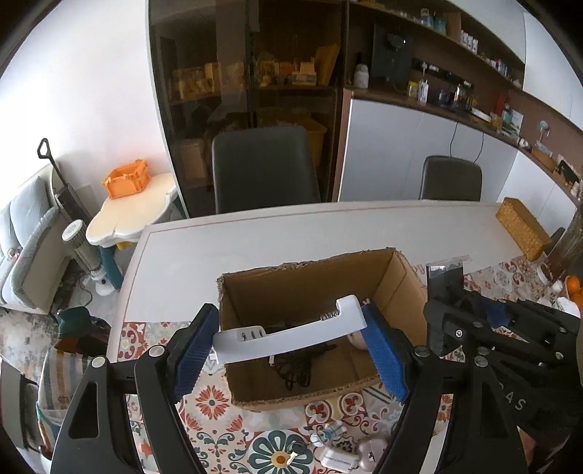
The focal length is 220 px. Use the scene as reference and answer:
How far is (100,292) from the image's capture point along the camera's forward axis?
1.15 meters

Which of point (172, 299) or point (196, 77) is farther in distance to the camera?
point (196, 77)

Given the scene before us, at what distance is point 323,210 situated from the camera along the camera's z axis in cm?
57.5

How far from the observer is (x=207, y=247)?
0.49 metres

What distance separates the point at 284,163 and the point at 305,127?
0.44m

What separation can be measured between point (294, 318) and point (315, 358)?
7.3 cm

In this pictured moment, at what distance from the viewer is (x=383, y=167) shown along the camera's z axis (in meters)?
1.01

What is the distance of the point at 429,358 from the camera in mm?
66

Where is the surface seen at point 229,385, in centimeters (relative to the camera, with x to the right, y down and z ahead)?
(-5.2, 12.0, 16.3)

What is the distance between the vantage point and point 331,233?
516mm

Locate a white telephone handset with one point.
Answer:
(288,334)

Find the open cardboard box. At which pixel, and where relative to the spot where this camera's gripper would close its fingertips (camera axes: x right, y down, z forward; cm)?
[401,288], offset (15.5, 2.1, 14.7)

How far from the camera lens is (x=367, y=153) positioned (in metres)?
0.95

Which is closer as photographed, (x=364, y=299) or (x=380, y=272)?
(x=380, y=272)

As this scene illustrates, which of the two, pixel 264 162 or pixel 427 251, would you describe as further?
pixel 264 162

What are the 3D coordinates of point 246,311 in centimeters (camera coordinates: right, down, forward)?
(-5.9, 9.0, 30.3)

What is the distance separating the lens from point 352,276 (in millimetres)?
291

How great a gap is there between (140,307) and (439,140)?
1405 millimetres

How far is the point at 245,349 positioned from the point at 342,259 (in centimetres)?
18.9
